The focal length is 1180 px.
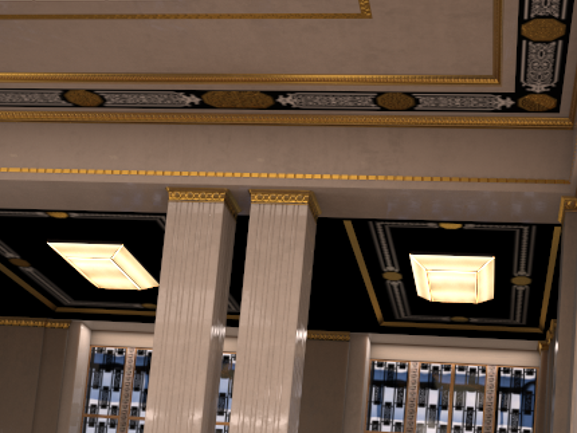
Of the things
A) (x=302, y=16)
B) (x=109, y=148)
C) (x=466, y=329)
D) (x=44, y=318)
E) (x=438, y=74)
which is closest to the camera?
(x=302, y=16)

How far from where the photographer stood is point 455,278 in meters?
17.0

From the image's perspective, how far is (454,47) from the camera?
12.9 metres

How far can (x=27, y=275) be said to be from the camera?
775 inches

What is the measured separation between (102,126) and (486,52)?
16.0 ft

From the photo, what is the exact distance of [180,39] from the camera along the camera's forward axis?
1331cm

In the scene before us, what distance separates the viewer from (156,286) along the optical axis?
1964 cm

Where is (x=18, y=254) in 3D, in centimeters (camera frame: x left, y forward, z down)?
(419, 1857, 59)

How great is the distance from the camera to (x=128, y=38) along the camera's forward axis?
13.4 m

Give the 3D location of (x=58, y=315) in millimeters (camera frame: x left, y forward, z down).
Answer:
(4194, 21602, 1794)

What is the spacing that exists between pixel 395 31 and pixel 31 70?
14.4 ft

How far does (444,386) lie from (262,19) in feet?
32.6

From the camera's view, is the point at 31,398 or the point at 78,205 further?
the point at 31,398

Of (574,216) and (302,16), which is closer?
(302,16)

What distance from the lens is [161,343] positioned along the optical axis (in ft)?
46.4

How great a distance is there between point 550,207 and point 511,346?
6.84 meters

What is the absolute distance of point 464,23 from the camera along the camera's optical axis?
1245 centimetres

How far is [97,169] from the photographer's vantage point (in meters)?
14.9

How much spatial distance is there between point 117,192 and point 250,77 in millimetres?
2415

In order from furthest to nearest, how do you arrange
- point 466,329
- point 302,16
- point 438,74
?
point 466,329 > point 438,74 > point 302,16

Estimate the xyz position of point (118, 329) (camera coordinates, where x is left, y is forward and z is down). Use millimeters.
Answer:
(3161, 22021, 2078)

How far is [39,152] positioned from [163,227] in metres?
2.31

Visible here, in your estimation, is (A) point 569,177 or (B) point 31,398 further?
(B) point 31,398
